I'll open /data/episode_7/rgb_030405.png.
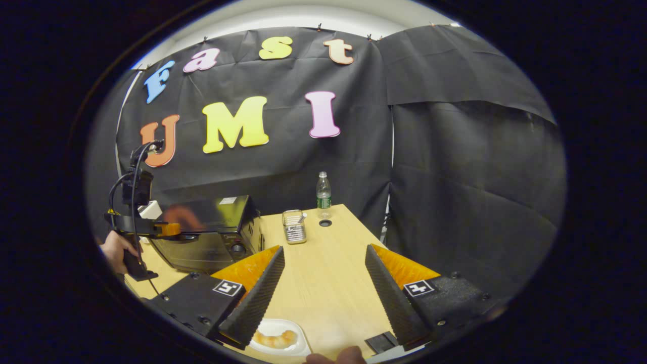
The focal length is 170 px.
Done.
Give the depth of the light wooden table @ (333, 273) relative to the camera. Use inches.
approximately 14.8 in

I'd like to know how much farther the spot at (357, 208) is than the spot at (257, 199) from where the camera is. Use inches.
approximately 9.2 in

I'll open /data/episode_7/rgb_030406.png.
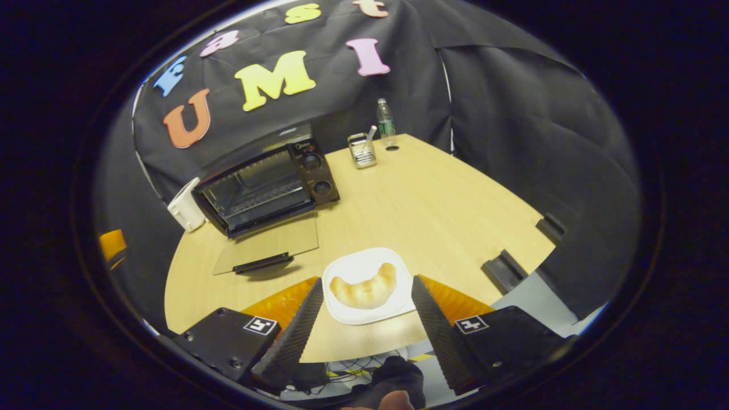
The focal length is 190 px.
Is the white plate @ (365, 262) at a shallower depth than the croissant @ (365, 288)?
no

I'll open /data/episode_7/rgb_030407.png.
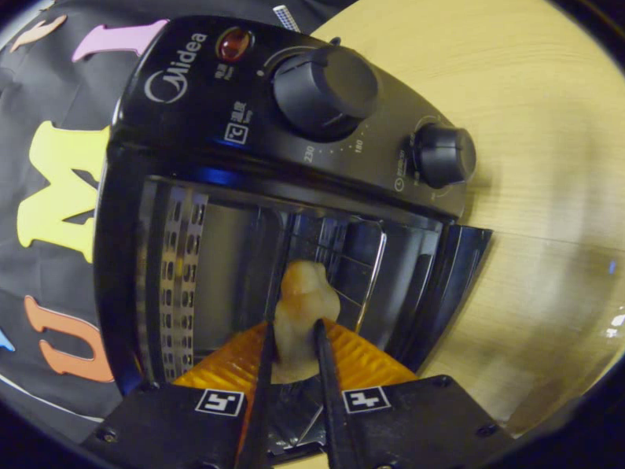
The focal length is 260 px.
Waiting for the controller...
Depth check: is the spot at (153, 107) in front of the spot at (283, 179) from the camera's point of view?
yes

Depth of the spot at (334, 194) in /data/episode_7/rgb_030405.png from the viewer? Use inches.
approximately 36.8 in

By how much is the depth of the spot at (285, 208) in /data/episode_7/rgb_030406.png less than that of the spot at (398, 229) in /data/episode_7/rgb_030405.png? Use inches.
24.6 in

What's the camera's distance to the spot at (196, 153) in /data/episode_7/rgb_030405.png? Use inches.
approximately 24.8 in

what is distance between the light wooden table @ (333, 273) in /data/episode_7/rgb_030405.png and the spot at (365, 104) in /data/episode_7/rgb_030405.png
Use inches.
approximately 39.9 in

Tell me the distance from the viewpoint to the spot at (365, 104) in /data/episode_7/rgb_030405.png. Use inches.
approximately 34.9 in

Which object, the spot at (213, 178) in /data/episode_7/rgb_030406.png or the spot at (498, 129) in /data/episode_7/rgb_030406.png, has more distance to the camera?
the spot at (498, 129) in /data/episode_7/rgb_030406.png

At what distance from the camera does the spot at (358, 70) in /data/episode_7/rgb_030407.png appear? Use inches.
approximately 2.7 in

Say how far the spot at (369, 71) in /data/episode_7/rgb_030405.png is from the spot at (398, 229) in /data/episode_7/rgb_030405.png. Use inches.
approximately 51.4 in

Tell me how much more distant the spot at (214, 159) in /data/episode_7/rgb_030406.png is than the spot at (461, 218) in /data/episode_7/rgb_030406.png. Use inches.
approximately 12.4 in

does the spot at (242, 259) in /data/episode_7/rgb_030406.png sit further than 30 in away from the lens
no

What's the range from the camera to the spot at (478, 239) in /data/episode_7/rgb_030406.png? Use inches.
approximately 10.8 in

